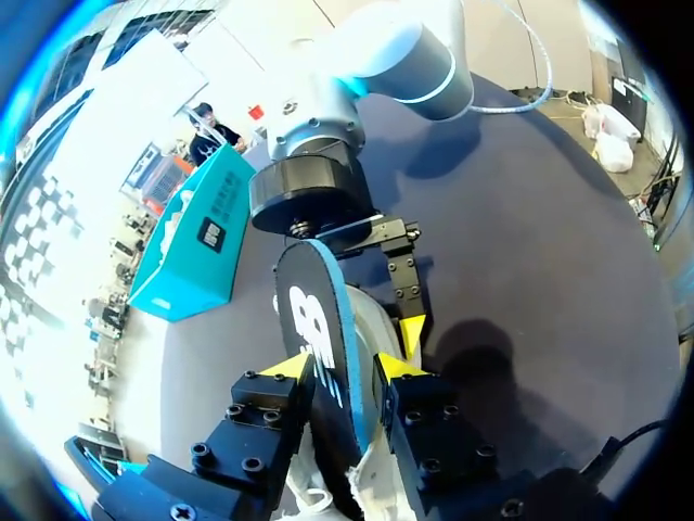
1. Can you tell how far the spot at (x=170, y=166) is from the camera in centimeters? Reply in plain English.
Somewhere near 206.0 cm.
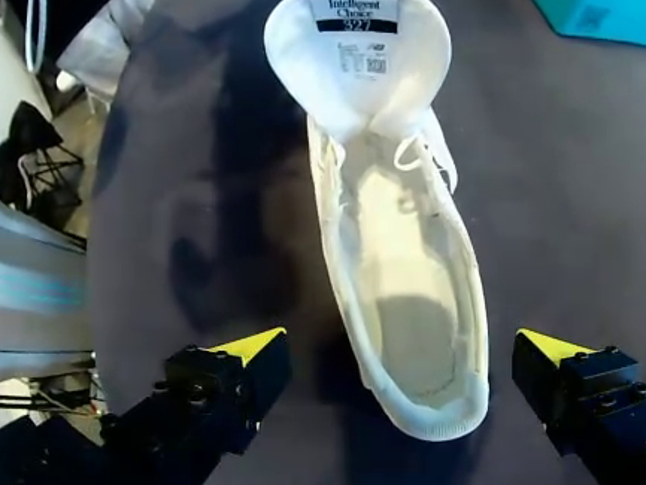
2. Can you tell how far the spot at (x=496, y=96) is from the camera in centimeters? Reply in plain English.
Somewhere near 24.4 cm.
